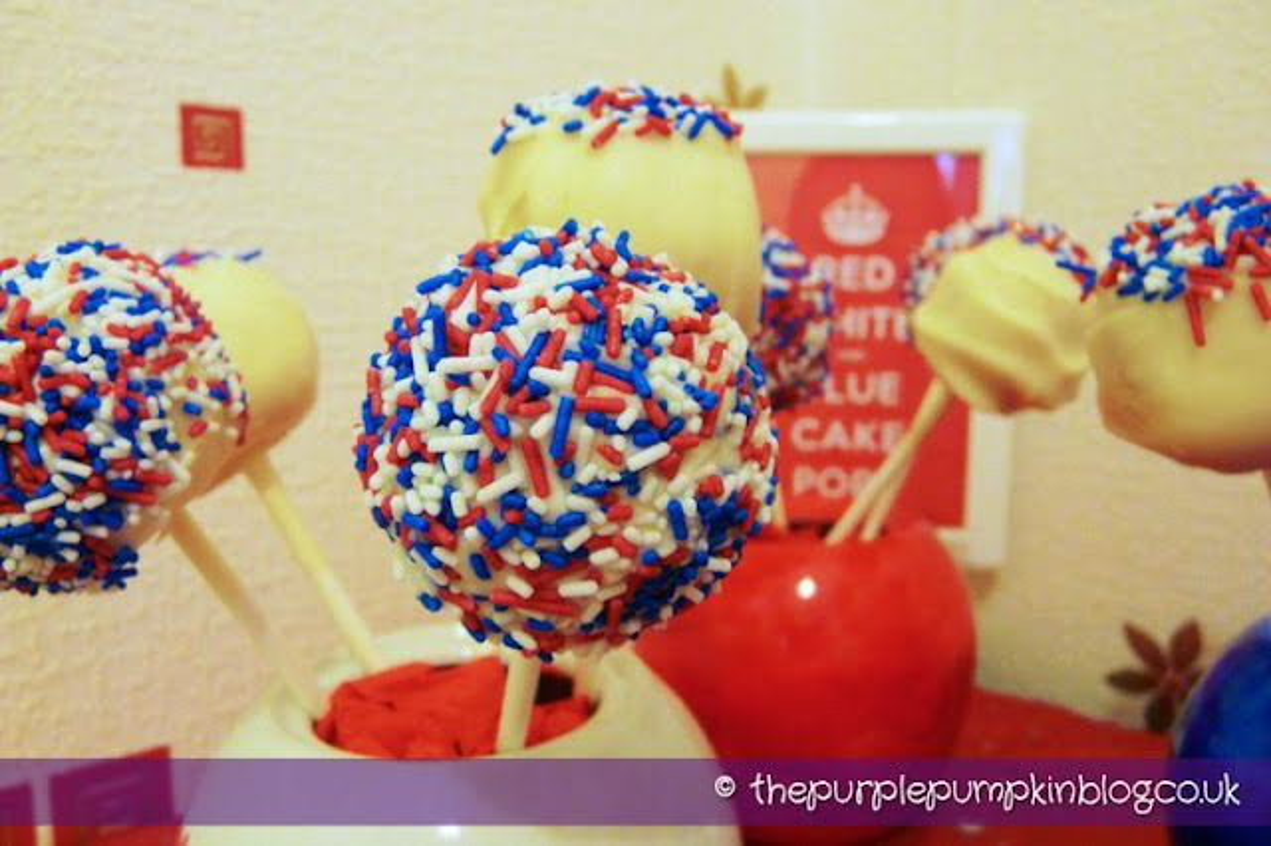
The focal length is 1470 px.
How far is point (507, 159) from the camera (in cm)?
18.2
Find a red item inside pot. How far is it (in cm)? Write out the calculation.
Position in the image: (441, 711)
Endpoints: (314, 725), (590, 702)
Apparent span = √((590 − 314)² + (725 − 702)²) = 277 px
Actual span ≈ 3.6 cm
Distance = focal length × actual span ÷ apparent span = 1470 × 3.6 ÷ 277 = 19.1 cm
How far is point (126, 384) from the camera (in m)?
0.158
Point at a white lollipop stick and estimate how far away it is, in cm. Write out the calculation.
Position in the image: (312, 563)
Endpoints: (253, 457), (378, 670)
Apparent span = √((378 − 253)² + (670 − 457)²) = 247 px
Actual span ≈ 3.3 cm
Distance = focal length × actual span ÷ apparent span = 1470 × 3.3 ÷ 247 = 19.6 cm
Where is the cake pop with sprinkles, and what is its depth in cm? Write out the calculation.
Position in the image: (566, 439)
Endpoints: (503, 241), (626, 638)
Apparent span = √((626 − 503)² + (638 − 241)²) = 416 px
Actual span ≈ 4.2 cm
Distance = focal length × actual span ÷ apparent span = 1470 × 4.2 ÷ 416 = 14.8 cm
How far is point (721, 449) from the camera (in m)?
0.153
